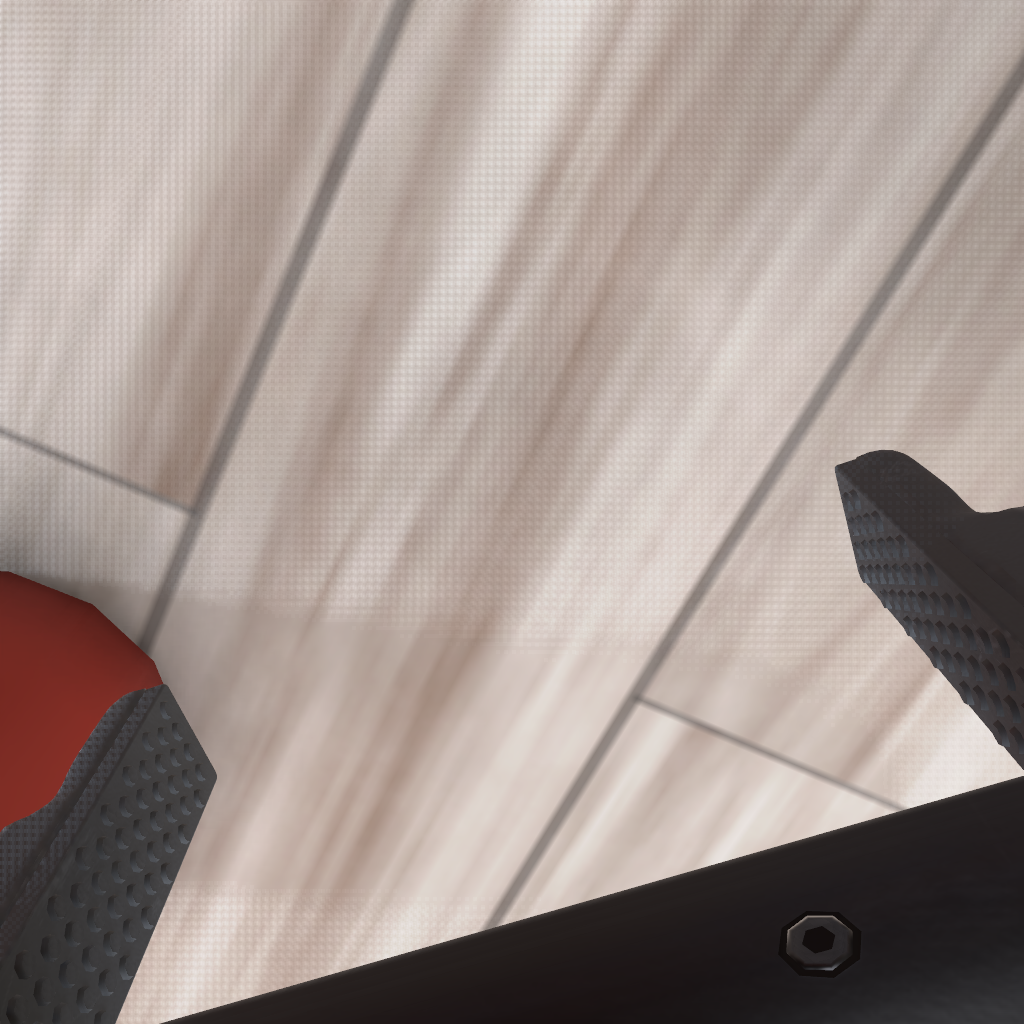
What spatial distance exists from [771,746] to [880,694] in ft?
0.12

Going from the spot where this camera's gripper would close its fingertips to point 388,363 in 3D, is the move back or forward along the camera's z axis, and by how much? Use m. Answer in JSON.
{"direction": "forward", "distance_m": 0.101}

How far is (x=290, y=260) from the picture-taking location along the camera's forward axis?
245 mm

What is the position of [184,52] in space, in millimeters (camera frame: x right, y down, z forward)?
(-77, -108, 227)

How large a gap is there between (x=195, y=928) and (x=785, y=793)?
202 millimetres

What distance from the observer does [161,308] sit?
0.25 metres

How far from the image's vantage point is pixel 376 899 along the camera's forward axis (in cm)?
32.2

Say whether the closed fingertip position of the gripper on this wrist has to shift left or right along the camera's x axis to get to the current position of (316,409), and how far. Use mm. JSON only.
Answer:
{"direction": "left", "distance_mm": 52}

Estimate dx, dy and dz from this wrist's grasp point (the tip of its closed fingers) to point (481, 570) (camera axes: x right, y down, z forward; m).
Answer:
(-0.008, -0.002, 0.124)

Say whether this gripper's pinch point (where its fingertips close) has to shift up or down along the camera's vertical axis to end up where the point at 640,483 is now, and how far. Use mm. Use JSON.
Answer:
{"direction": "up", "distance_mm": 27}

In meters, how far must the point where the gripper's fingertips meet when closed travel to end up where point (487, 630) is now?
0.13

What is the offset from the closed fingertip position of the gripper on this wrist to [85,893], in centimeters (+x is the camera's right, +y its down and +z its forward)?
(-5.2, 2.8, -3.6)

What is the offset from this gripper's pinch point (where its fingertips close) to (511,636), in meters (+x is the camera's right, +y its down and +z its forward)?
(0.000, 0.018, 0.132)

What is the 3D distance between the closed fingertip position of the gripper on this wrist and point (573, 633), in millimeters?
135

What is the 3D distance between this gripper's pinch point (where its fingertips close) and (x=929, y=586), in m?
0.06

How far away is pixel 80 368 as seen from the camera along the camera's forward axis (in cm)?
25.4

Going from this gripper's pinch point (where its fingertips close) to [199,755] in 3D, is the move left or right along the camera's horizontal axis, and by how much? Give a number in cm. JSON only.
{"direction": "left", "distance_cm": 5.1}

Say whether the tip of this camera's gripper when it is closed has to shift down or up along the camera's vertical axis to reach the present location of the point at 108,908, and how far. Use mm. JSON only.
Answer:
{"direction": "down", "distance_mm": 32}

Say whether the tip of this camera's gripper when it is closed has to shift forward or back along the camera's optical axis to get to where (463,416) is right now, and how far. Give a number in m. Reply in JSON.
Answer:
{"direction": "forward", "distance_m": 0.107}

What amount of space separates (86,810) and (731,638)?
0.20m
